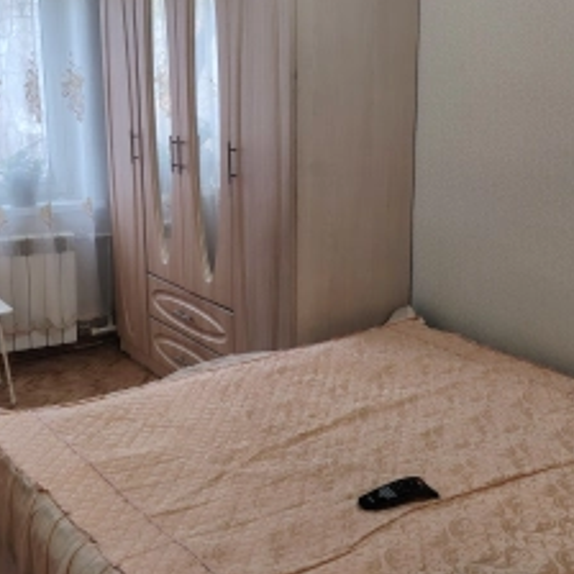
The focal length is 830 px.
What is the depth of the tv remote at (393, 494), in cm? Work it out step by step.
Opposite edges: (357, 504), (434, 488)
Physical size ≈ 17.1 cm
Apparent size = √((434 - 357)² + (504 - 488)²) = 79 px
Depth = focal length · physical size / apparent size = 830 · 17.1 / 79 = 179.7 cm
